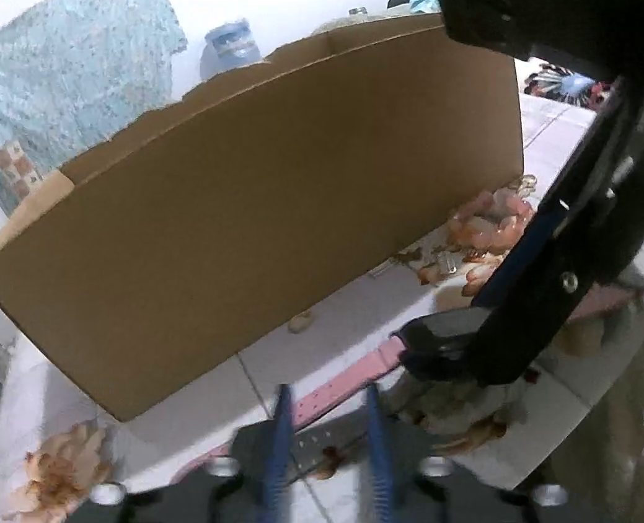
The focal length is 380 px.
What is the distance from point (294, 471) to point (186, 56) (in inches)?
88.34

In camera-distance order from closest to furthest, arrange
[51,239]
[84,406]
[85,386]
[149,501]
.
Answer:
[149,501] → [51,239] → [85,386] → [84,406]

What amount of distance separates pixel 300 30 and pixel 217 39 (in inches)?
20.35

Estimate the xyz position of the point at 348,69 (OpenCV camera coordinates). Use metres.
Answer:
(0.011, -0.083, 0.148)

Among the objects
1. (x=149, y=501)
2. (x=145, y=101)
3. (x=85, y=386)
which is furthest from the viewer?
(x=145, y=101)

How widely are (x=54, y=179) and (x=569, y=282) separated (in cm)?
34.0

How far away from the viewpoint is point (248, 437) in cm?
8.9

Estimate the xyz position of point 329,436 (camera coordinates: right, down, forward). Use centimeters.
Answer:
(0.3, 6.4, 13.0)

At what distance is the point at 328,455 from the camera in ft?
0.406

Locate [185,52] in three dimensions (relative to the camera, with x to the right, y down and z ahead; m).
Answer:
(-0.766, -1.198, 1.816)

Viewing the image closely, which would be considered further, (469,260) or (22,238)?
(469,260)

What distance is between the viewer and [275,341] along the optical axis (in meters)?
0.180

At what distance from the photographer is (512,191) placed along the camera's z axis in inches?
8.43

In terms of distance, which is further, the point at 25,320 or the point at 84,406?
the point at 84,406

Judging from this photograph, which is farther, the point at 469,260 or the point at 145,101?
the point at 145,101

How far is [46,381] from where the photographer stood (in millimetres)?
216

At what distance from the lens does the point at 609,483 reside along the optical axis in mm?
80

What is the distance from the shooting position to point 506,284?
13.3cm

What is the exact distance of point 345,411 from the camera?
5.37 inches

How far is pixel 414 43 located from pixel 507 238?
0.355ft

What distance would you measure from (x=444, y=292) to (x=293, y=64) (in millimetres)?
284

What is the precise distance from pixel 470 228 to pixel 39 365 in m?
0.327

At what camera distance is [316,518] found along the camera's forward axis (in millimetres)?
105
